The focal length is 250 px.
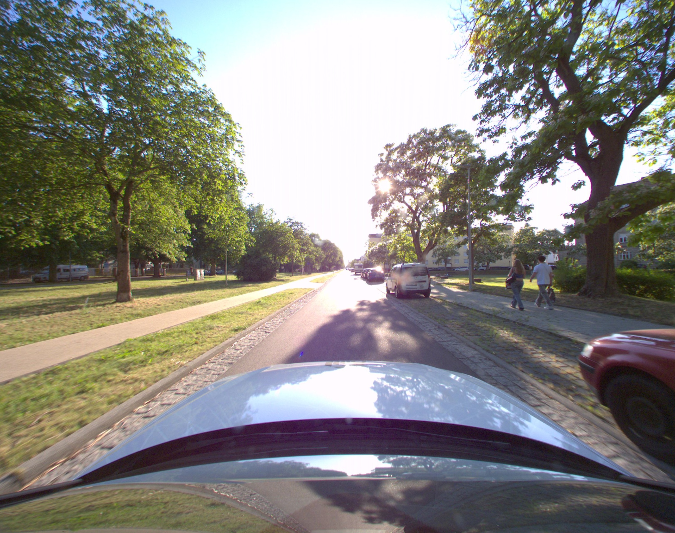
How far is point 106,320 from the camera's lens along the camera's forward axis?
6.93m

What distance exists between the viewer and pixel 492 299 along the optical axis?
10.6m

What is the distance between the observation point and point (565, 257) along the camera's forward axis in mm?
13052

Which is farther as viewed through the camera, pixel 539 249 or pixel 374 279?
pixel 539 249

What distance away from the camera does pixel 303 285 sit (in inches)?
914

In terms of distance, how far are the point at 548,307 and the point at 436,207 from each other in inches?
661

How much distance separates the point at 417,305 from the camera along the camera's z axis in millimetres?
10190

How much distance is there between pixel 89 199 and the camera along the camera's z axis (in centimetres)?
1000

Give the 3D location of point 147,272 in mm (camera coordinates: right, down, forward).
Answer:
(-52865, 2010, 68444)

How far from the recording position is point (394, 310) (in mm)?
9191

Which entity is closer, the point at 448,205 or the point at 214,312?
the point at 214,312

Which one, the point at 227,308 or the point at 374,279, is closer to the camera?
the point at 227,308

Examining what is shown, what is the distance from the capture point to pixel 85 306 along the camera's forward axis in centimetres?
863

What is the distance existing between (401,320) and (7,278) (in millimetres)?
59317

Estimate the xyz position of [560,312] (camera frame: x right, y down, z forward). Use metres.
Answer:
(6.29, 1.36, 7.29)

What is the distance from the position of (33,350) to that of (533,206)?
19.3 m

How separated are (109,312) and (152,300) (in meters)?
2.52

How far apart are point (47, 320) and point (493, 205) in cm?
1759

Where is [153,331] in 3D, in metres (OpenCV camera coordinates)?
(-4.32, 1.52, 5.79)

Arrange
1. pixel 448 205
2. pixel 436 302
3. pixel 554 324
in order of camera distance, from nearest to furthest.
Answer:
pixel 554 324 → pixel 436 302 → pixel 448 205

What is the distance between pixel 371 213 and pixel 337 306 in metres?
22.1

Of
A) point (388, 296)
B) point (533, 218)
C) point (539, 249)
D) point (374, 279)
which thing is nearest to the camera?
point (388, 296)

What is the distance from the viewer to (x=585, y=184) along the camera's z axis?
9.51 meters
